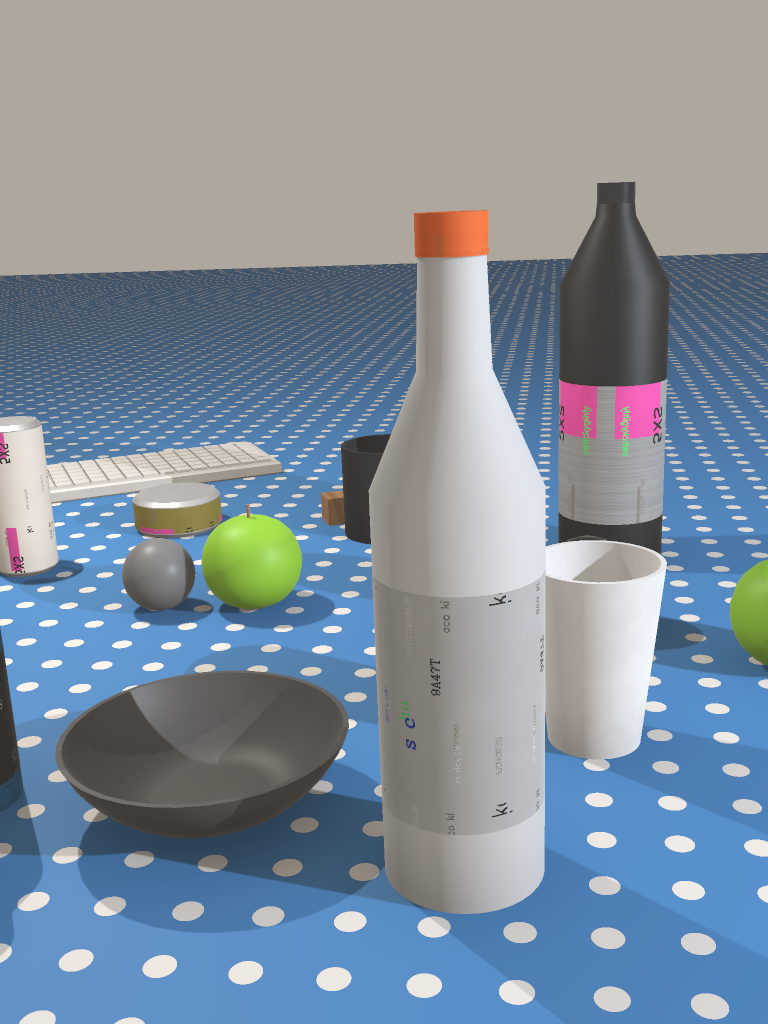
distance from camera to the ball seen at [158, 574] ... 840 mm.
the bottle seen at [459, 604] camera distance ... 450 mm.
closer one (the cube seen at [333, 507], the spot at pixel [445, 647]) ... The spot at pixel [445, 647].
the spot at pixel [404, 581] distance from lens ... 456 mm.
